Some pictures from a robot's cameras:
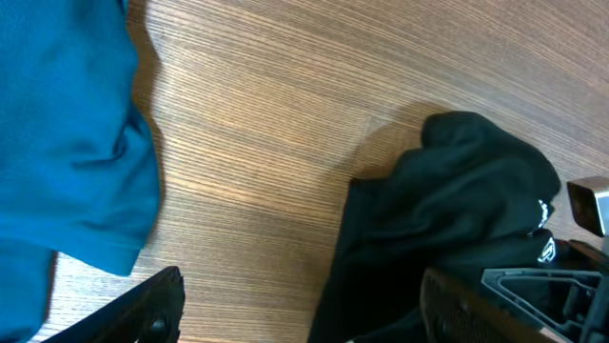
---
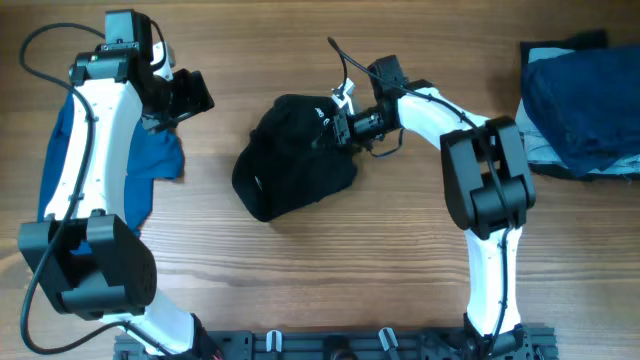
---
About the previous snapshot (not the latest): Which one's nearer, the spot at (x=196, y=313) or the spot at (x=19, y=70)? The spot at (x=19, y=70)
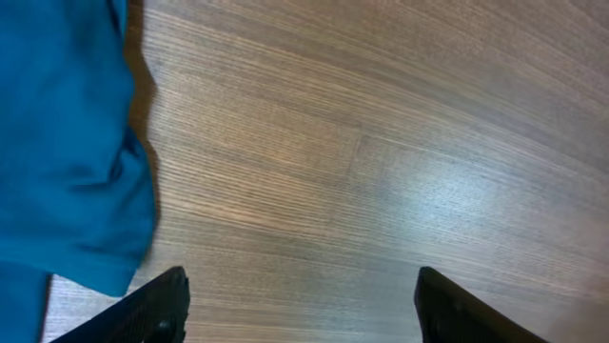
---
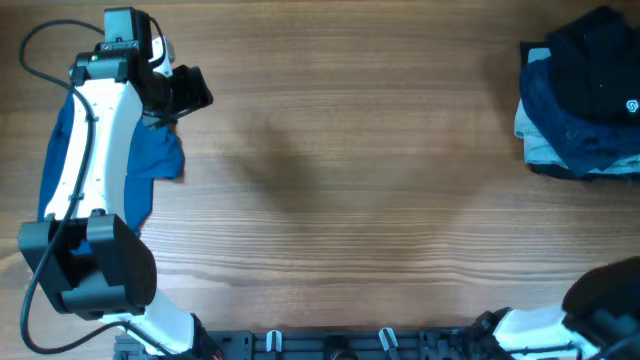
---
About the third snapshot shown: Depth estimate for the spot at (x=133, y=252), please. 210 millimeters
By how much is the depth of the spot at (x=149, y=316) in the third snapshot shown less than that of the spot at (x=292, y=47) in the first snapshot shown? 156 millimeters
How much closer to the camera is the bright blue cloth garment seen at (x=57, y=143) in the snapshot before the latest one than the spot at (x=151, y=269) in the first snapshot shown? 55 millimeters
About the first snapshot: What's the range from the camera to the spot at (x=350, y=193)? 264 millimeters
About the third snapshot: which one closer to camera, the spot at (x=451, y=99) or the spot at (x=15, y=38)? The spot at (x=15, y=38)
